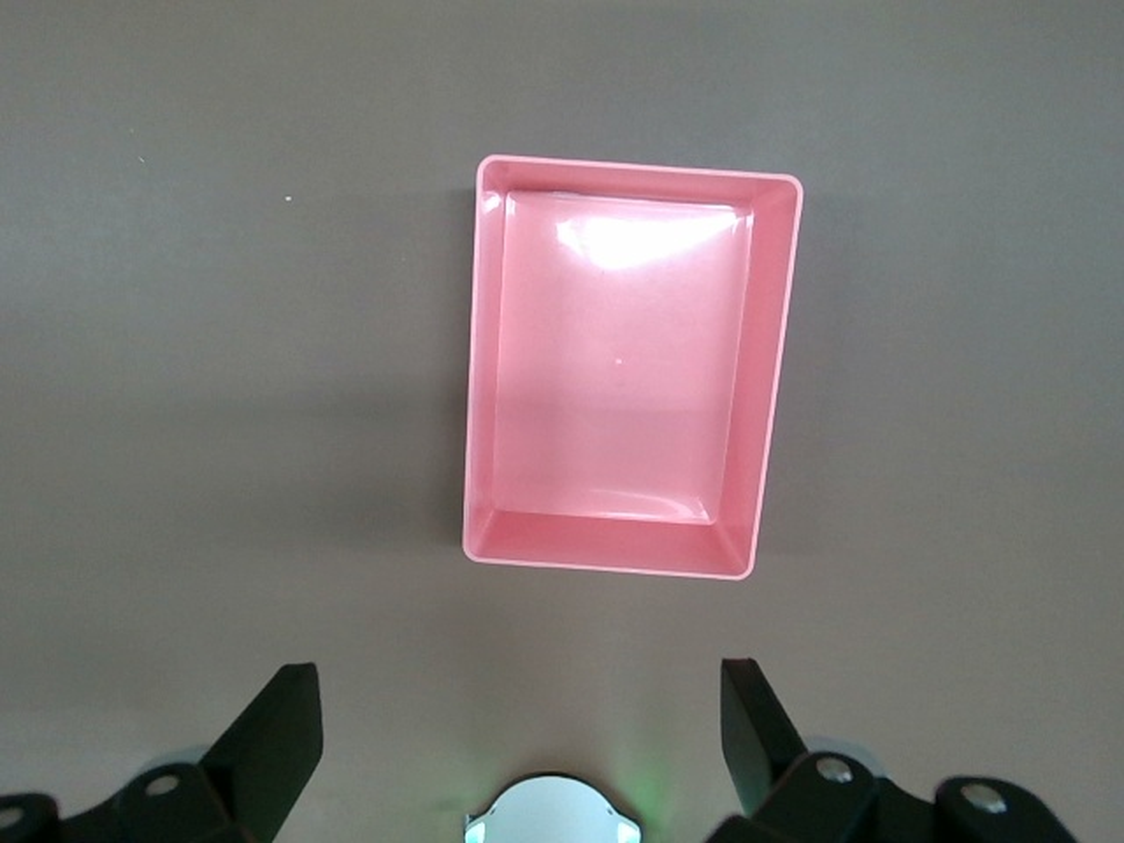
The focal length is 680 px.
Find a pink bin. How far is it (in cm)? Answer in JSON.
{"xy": [629, 285], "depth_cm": 61.0}
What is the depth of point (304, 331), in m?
0.624
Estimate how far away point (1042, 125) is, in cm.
56.9
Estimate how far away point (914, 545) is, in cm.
65.5
